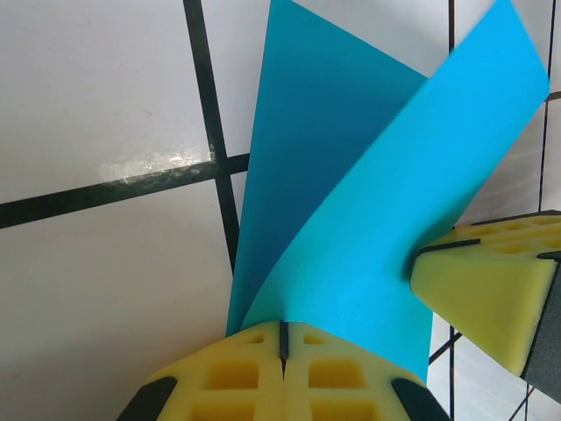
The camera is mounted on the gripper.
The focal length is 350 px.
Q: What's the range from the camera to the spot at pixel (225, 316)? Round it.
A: 3 inches.
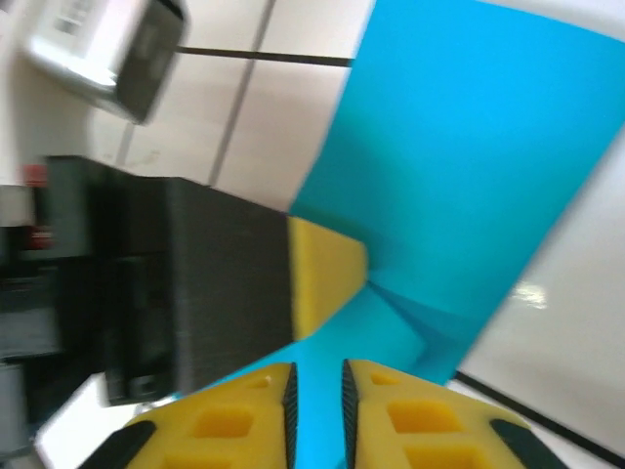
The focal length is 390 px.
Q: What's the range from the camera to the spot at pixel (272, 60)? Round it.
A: 8 inches.
